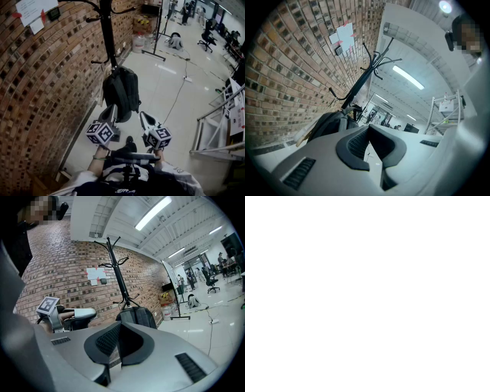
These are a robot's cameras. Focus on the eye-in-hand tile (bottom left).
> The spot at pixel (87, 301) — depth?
66 centimeters
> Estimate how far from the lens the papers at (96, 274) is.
80 centimeters
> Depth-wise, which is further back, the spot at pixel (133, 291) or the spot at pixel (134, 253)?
The spot at pixel (134, 253)
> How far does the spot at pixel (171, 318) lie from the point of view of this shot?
124 centimeters
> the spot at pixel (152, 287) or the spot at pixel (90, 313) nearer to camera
The spot at pixel (90, 313)
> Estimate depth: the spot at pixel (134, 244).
169 centimeters
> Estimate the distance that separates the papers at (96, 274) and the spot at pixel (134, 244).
192 centimeters
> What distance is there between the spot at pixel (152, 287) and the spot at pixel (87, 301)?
162 centimeters
